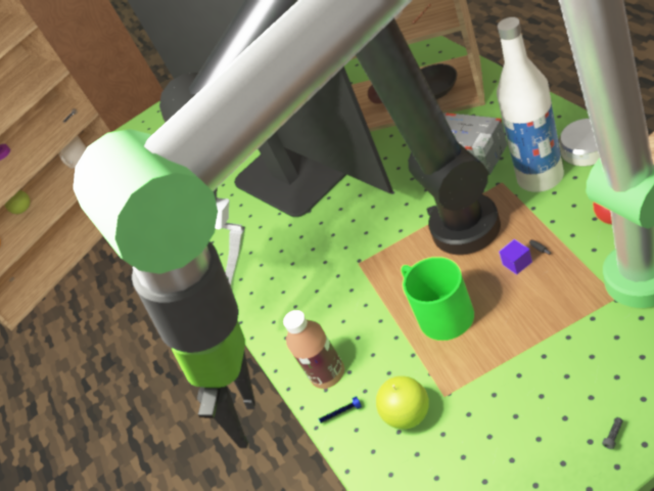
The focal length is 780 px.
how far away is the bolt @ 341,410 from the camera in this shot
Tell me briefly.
About 111.6 cm from the camera.

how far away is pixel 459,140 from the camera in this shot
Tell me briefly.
About 133.7 cm from the camera.

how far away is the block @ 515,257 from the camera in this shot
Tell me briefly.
About 116.8 cm from the camera.

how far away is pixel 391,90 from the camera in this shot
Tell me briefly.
About 102.6 cm from the camera.

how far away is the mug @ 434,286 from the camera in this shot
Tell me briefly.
About 118.6 cm from the camera.

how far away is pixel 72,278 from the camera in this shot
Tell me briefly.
About 260.0 cm from the camera.

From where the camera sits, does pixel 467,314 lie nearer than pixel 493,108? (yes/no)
Yes.

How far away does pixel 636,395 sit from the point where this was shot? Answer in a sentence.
That's 99.7 cm.

